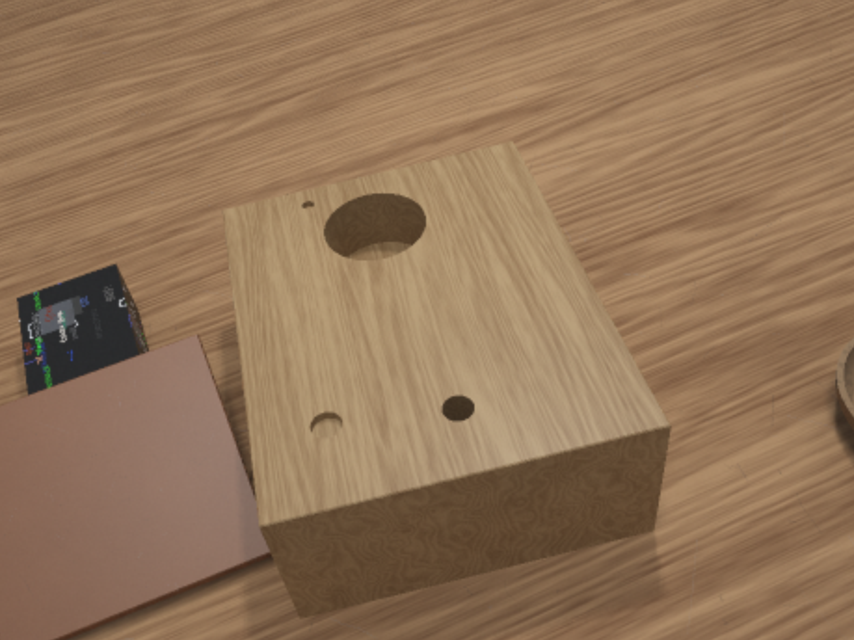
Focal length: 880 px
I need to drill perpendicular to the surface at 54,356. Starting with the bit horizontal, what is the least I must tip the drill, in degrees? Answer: roughly 90°
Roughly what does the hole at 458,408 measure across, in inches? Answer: roughly 0.5 in
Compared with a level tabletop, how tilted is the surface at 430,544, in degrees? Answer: roughly 90°
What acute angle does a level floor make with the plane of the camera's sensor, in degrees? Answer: roughly 44°
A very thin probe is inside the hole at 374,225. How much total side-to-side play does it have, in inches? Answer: roughly 1.8 in
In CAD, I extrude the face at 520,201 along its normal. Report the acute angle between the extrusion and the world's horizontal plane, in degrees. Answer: roughly 90°
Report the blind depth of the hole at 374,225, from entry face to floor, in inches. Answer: roughly 1.2 in
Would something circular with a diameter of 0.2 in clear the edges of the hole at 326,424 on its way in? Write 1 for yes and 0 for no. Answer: 1
